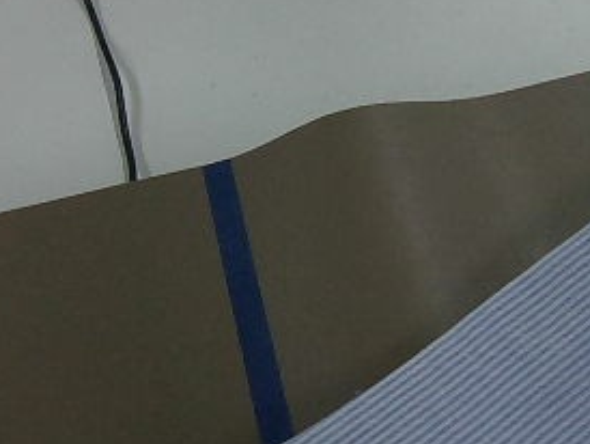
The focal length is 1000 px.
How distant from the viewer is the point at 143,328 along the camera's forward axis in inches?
12.83

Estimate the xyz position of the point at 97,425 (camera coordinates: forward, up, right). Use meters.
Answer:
(0.311, -0.061, -0.059)

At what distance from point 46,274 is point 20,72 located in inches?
8.56

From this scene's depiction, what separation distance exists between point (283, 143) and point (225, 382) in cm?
8.7

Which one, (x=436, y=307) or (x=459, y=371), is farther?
(x=436, y=307)

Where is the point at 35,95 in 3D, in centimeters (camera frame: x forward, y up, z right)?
(52.0, 6.2, -12.7)

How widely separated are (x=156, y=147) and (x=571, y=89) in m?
0.217

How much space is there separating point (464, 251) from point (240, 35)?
24.0cm

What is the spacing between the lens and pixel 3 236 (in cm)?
35.0

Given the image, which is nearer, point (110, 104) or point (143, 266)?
point (143, 266)

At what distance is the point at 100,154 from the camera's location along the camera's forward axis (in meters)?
0.495

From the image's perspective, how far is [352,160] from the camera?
34.4 centimetres

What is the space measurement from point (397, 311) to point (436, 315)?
0.012 meters

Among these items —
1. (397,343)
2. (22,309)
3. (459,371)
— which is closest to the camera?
(459,371)

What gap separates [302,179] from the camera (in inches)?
13.57

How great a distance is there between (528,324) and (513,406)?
25 millimetres

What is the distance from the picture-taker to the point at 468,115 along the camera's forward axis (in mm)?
352

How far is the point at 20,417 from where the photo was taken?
1.036 ft

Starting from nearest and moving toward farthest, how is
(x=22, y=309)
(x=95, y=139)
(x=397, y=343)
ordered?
(x=397, y=343), (x=22, y=309), (x=95, y=139)

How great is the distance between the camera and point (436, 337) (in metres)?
0.312

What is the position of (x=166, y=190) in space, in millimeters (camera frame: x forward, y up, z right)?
(351, 11, -43)

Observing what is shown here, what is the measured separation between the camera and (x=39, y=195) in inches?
19.17

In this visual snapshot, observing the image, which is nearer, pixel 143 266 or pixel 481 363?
pixel 481 363
